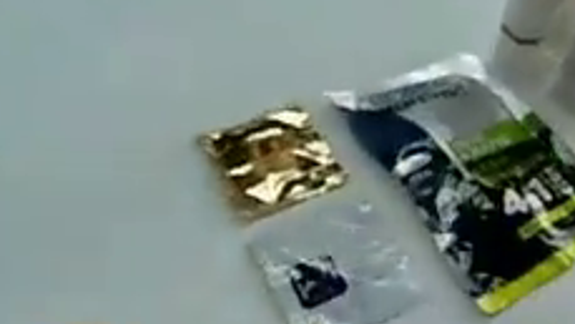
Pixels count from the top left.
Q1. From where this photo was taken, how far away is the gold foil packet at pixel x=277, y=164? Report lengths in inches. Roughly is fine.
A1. Approximately 11 in

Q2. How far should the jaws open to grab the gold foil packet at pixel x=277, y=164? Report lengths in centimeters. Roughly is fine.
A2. Approximately 6 cm

